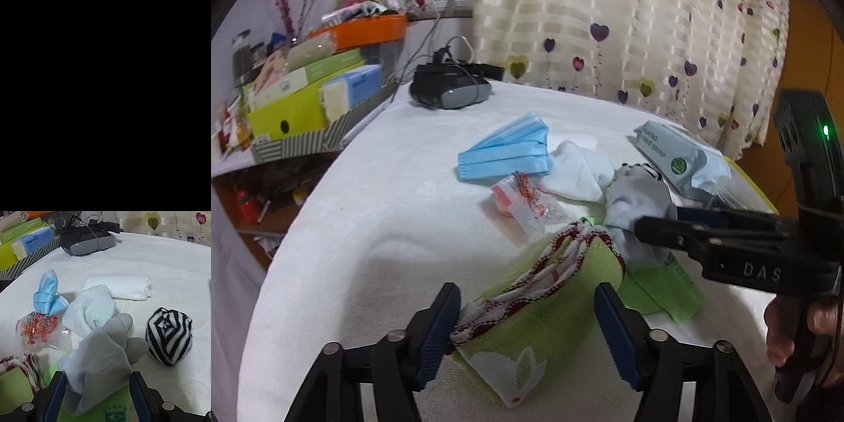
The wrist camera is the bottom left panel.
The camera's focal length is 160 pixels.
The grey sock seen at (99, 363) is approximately 49 mm in width.
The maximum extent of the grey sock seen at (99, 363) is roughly 69 mm.
